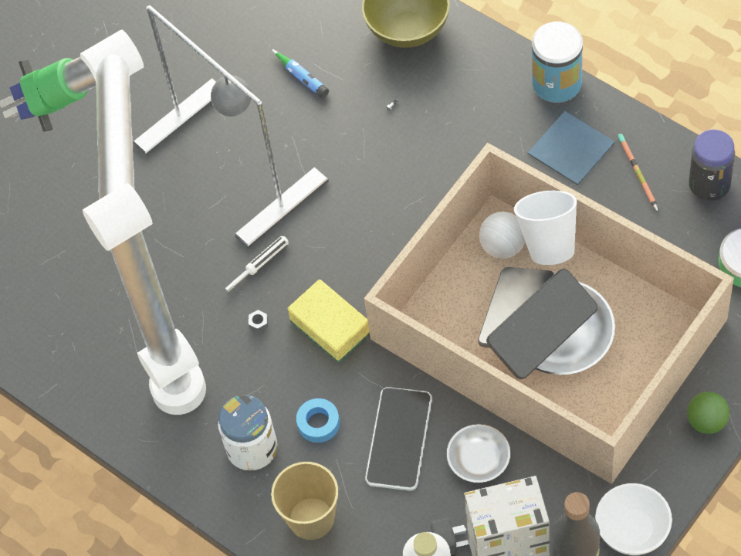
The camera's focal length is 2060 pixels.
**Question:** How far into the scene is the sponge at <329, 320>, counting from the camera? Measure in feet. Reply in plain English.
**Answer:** The camera is 9.5 ft from the sponge at <329, 320>.

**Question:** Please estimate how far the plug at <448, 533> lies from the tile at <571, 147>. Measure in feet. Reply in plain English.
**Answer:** ~2.1 ft

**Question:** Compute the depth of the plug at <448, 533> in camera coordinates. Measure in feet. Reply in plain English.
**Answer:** About 8.9 ft.

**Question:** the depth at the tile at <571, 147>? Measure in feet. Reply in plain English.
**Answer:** Estimated at 10.0 ft.

